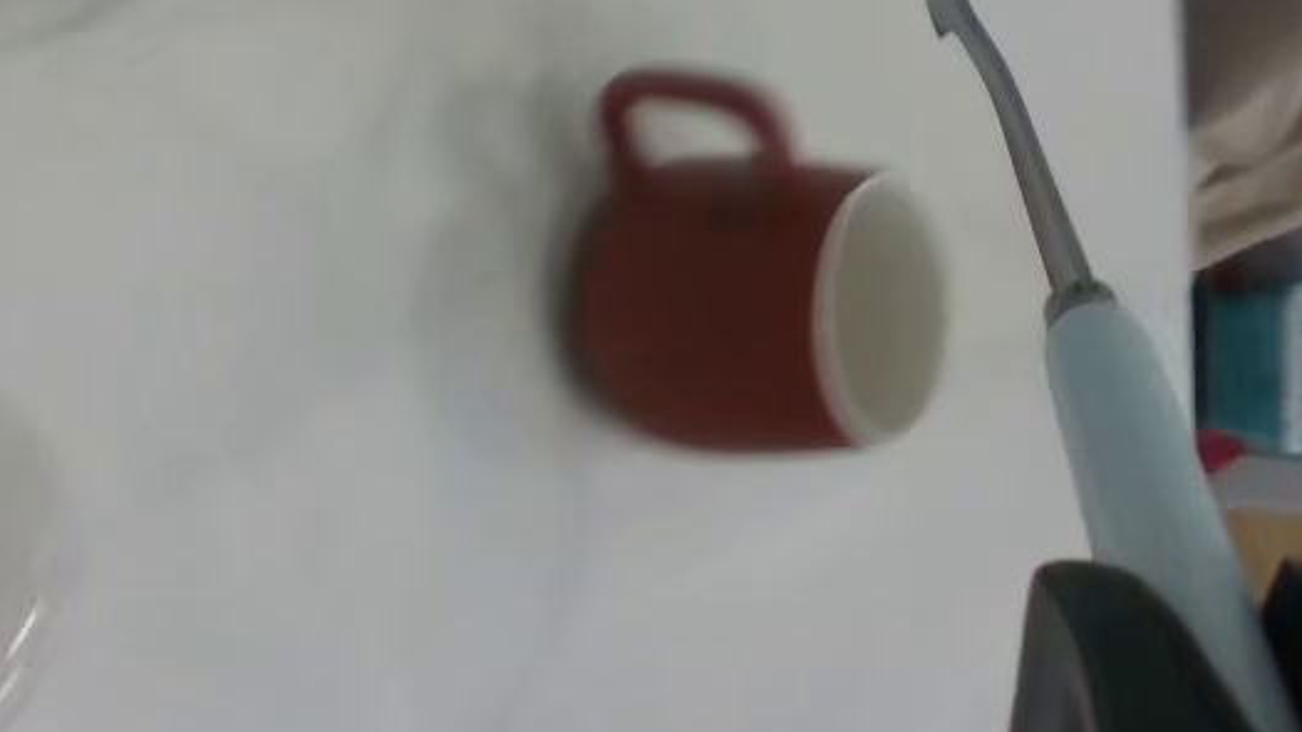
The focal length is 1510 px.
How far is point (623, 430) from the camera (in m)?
0.478
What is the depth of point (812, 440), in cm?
41.9
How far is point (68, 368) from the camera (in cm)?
32.2
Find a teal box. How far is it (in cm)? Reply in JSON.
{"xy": [1271, 363], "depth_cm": 163.6}
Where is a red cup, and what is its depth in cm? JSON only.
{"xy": [742, 296], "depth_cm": 41.0}
